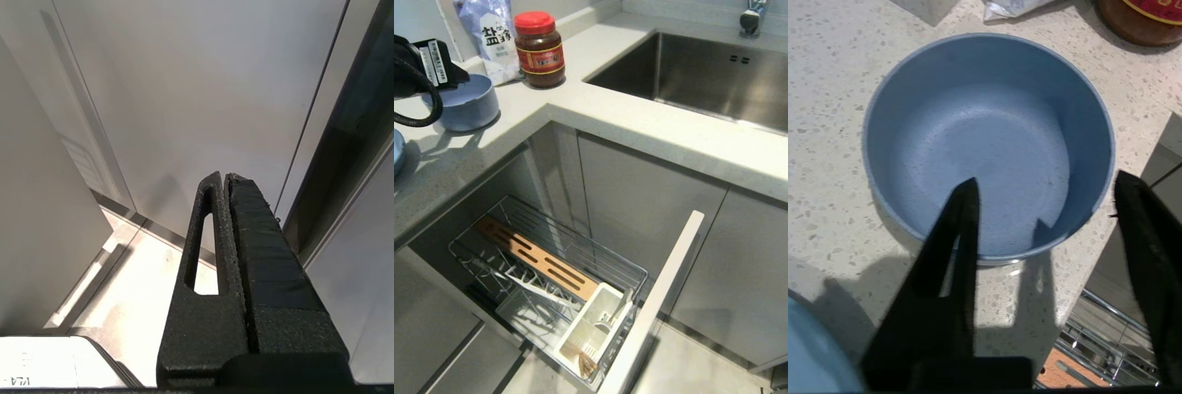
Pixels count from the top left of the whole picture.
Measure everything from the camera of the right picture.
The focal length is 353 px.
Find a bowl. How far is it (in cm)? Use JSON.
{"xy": [987, 143], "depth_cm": 21.8}
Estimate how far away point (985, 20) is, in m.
0.25
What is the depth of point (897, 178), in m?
0.19
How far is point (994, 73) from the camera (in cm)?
20.7
